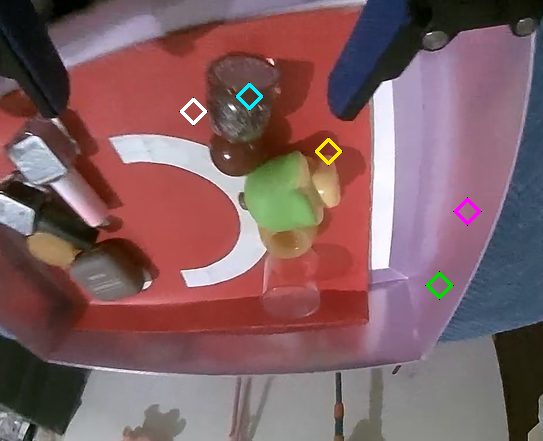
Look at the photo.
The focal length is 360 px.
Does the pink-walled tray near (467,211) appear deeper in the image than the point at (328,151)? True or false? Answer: false
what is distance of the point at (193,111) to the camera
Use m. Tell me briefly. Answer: It's roughly 0.166 m from the lens.
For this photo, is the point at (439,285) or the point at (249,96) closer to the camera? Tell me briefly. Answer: The nearer one is the point at (249,96).
